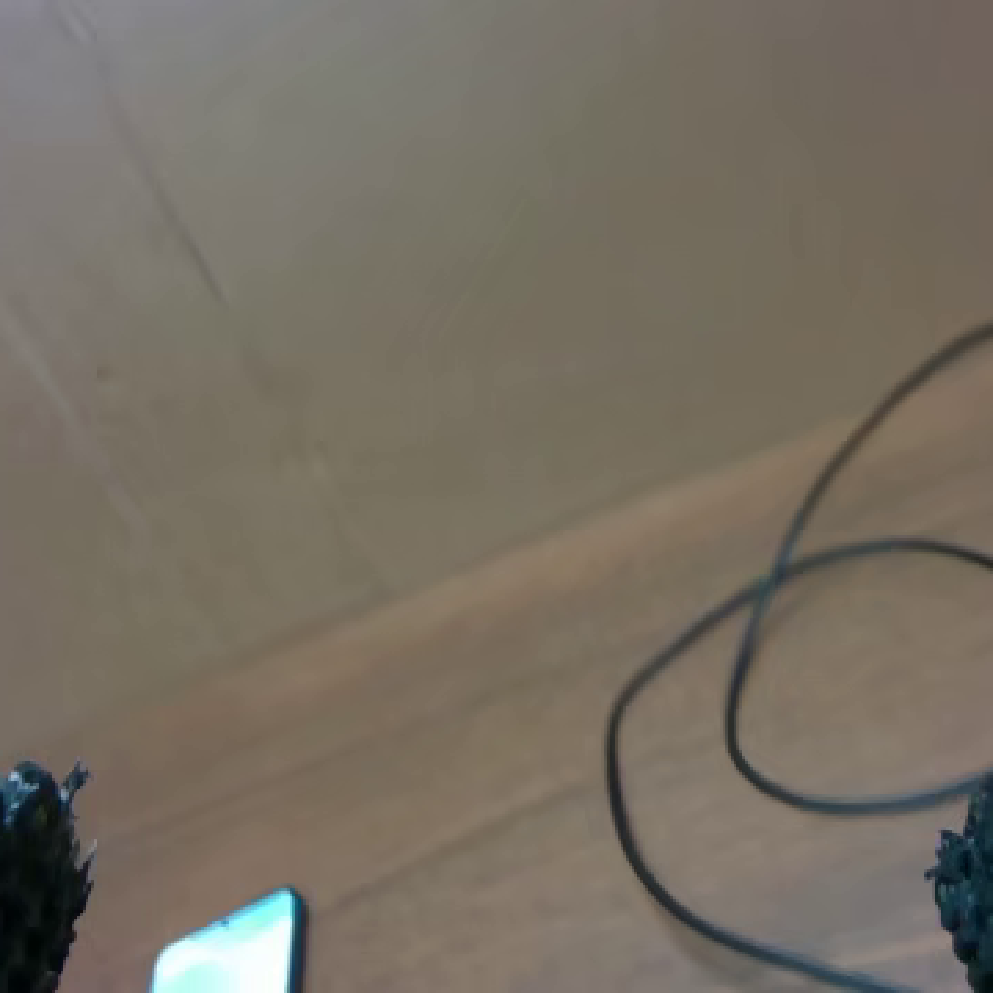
How much further along its pointing direction must the tool tip go to reach the level of the phone? -> In the pointing direction, the distance still to close between the jaws and the phone is 21cm.
What's the left-right and up-down distance between where the gripper is pointing and the phone? -> Along its own axes, the gripper should go toward the phone by 13cm left and 29cm down.
